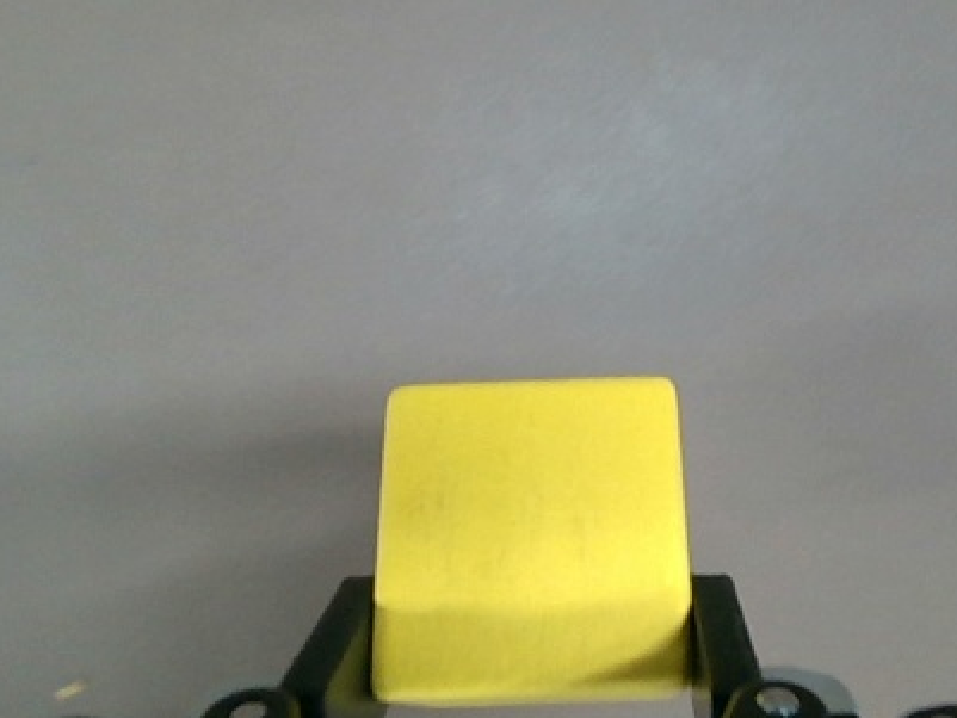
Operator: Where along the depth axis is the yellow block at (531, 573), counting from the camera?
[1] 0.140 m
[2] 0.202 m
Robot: [1] 0.140 m
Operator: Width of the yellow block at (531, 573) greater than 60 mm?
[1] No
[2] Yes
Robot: [1] No
